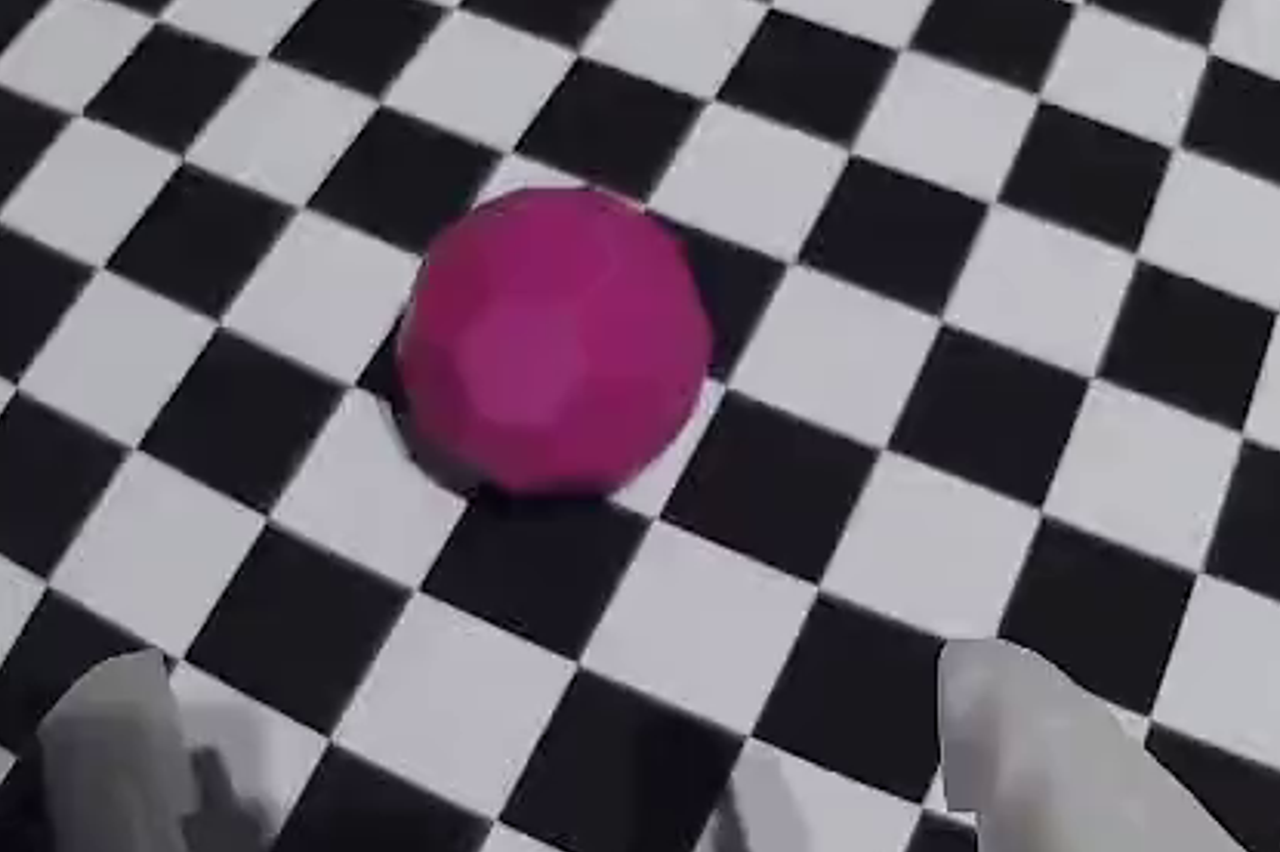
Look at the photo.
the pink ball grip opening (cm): 3.3
